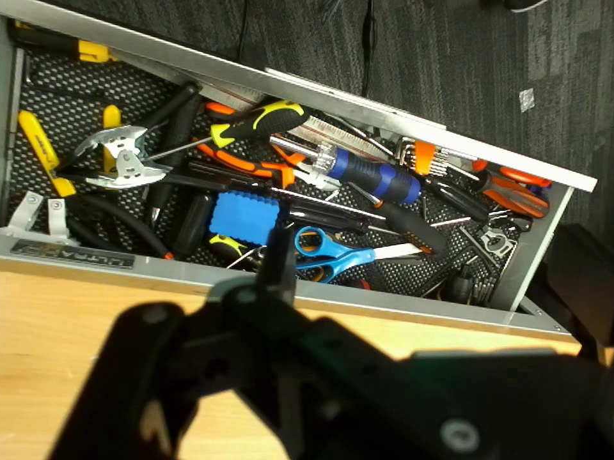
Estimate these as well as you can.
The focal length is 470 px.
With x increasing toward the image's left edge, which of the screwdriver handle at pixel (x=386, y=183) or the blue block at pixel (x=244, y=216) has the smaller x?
The screwdriver handle.

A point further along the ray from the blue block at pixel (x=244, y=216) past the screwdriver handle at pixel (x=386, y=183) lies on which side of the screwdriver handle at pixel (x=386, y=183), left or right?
Right.

